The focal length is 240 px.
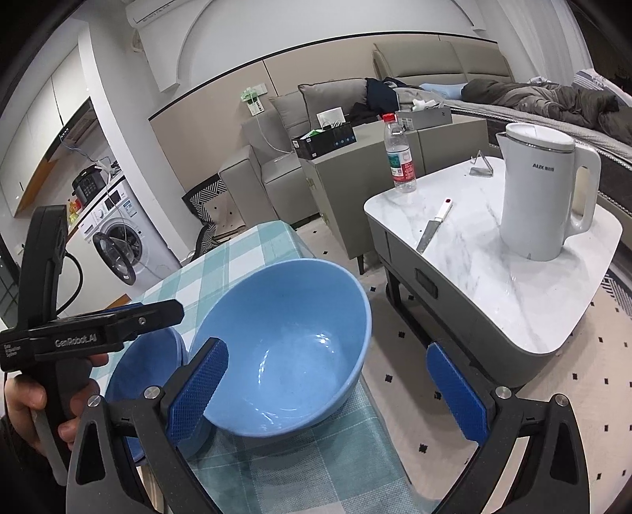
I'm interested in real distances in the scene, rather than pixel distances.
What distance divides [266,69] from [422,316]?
200.7 cm

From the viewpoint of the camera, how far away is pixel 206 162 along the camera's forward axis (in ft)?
5.513

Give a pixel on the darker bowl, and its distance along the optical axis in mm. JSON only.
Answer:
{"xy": [146, 367], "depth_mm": 228}

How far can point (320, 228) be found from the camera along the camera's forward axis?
136.3 cm

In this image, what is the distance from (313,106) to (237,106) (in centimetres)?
76.2

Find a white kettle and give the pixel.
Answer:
(545, 189)

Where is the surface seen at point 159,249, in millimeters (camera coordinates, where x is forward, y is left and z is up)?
(1433, 1210, 173)

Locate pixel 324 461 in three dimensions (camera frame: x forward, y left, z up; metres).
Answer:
(0.167, 0.003, -0.166)

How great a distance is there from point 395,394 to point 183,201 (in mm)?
1989

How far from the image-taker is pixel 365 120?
3.906 ft

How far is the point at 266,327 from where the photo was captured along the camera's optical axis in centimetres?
25.8

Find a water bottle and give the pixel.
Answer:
[399,154]

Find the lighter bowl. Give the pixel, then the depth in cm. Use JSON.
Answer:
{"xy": [288, 352], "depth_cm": 25.2}

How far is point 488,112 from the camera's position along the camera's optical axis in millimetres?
922

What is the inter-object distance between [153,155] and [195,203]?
0.606 m

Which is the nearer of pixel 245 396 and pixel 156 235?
pixel 245 396

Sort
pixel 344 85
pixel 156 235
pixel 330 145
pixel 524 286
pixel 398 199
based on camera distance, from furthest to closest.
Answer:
pixel 156 235 > pixel 344 85 > pixel 330 145 > pixel 398 199 > pixel 524 286

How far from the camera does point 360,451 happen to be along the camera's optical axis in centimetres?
16.7

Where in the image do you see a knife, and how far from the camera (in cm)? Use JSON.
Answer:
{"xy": [432, 227], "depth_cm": 48.3}

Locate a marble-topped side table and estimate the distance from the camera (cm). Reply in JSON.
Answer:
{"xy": [513, 273], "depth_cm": 33.0}

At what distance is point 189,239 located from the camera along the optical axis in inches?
62.78

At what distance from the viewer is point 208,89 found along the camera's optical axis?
132.0 centimetres

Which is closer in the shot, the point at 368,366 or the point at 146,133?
the point at 368,366
